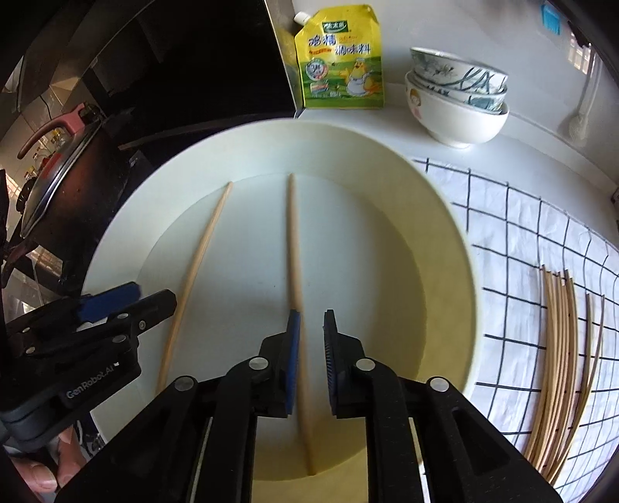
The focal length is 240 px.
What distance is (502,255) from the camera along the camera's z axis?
0.168m

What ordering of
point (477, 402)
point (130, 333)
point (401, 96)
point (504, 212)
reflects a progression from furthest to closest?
point (401, 96) > point (504, 212) > point (477, 402) > point (130, 333)

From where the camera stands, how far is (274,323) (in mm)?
158

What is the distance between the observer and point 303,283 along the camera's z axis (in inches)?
6.56

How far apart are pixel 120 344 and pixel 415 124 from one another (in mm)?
378

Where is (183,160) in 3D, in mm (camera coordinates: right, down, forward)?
(-120, -98, 187)

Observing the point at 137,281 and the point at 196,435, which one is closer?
the point at 196,435

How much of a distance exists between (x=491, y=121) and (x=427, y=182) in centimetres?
16.8

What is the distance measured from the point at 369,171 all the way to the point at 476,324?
12.7 centimetres

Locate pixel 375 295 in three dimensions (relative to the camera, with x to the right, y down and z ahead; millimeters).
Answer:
(43, 21, 155)

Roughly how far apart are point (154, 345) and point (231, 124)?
35.4 centimetres

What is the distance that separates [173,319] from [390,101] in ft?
1.289

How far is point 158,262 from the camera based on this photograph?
20.1 cm

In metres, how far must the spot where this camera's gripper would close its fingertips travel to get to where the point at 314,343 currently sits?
0.024

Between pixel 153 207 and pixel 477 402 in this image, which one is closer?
pixel 477 402

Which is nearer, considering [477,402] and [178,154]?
[477,402]

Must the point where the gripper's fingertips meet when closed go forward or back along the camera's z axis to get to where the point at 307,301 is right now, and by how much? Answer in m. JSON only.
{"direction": "forward", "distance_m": 0.031}

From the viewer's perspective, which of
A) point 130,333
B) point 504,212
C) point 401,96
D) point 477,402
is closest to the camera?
point 130,333

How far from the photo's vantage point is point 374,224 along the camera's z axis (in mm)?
177

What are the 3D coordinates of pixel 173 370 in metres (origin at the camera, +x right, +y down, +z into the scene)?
(-0.109, 0.084, 0.152)

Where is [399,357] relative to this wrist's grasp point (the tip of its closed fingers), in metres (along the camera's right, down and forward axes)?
(0.055, 0.022, 0.005)

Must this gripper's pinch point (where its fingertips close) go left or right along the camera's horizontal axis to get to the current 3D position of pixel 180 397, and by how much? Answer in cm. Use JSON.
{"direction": "left", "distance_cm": 4.2}

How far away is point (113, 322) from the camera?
0.276 ft

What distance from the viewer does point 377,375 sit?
7.0 cm

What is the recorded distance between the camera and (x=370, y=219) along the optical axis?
0.588 feet

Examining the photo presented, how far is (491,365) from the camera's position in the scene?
133 millimetres

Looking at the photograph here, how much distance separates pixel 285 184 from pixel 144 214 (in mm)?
145
